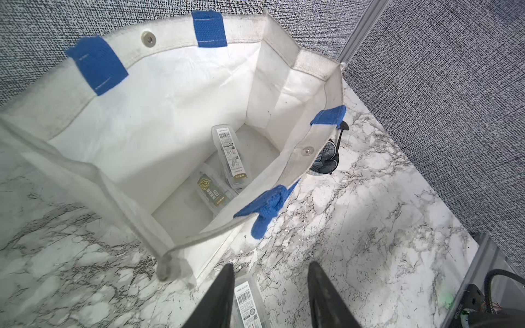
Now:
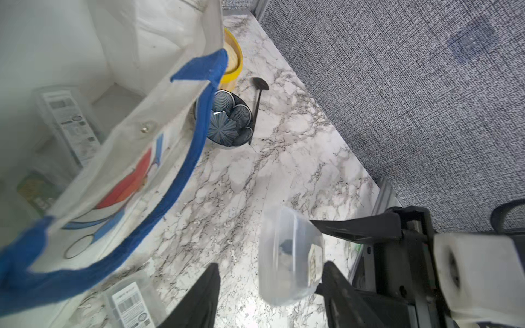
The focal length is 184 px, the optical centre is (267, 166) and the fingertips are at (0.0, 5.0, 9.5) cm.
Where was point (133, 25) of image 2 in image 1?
[280, 91]
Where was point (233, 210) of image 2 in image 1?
[314, 227]
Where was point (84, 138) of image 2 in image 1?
[233, 156]
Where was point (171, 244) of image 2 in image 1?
[268, 242]
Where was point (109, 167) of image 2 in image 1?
[289, 168]
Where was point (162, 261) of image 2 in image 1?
[262, 254]
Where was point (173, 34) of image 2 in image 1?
[301, 94]
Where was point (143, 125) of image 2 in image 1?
[305, 148]
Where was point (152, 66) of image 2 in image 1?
[280, 113]
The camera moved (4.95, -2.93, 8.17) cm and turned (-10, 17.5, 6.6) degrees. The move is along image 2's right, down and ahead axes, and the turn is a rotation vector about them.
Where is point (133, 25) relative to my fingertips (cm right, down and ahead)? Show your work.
Match in image 1: (280, 91)
Lens distortion: small
With the camera's turn undone = (280, 91) rotated by (10, -17.5, -6.6) degrees = (209, 49)
Shift in x = 209 − 133 = 76 px
Pixels from centre = 209 − 267 = -58 px
Depth = (focal length × move right − pixels from centre × move ahead) / shift = (184 × 4.95 − (-58) × 8.17) / 76 = (910.8 − (-473.86)) / 76 = 1384.66 / 76 = 18.2 cm
Right of the camera ≈ -13.3 cm
Down from the camera ≈ -13.1 cm
Offset = (right, down, depth) − fingertips = (-13.3, -13.1, 18.2) − (0.0, 5.0, 9.5) = (-13.3, -18.1, 8.7) cm
Would the fingertips close on that exact spot? no
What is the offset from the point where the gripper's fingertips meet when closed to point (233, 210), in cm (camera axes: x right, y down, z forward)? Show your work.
Match in image 1: (314, 227)
Lens distortion: small
With the camera's turn undone = (314, 227) rotated by (10, -17.5, -6.6) degrees = (261, 189)
Shift in x = 261 − 233 = 28 px
Pixels from centre = 261 − 267 = -6 px
Depth = (focal length × move right − pixels from centre × move ahead) / shift = (184 × 4.95 − (-6) × 8.17) / 28 = (910.8 − (-49.02)) / 28 = 959.82 / 28 = 34.3 cm
Right of the camera ≈ -6.5 cm
Down from the camera ≈ 7.6 cm
Offset = (right, down, depth) − fingertips = (-6.5, 7.6, 34.3) − (0.0, 5.0, 9.5) = (-6.5, 2.6, 24.8) cm
Would the fingertips close on that exact spot? no
